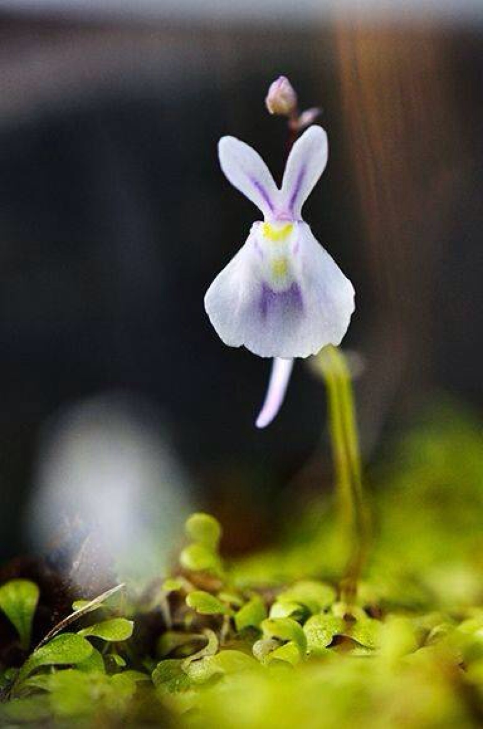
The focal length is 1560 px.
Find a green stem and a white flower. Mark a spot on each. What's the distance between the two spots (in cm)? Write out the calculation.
Green stem: at (347, 466), depth ~ 8.1 cm
White flower: at (279, 267), depth ~ 7.1 cm
Difference in the image plane ~ 1.0 cm
Depth difference = 8.1 - 7.1 = 1.0 cm
Distance = sqrt(difference in the image plane**2 + depth difference**2) = sqrt(1.0**2 + 1.0**2) = 1.4 cm
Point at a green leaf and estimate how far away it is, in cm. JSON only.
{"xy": [57, 654], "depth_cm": 6.8}
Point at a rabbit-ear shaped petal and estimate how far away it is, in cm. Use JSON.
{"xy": [304, 168], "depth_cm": 7.2}
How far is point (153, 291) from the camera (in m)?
0.121
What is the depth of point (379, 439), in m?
0.121
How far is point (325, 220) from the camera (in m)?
0.121
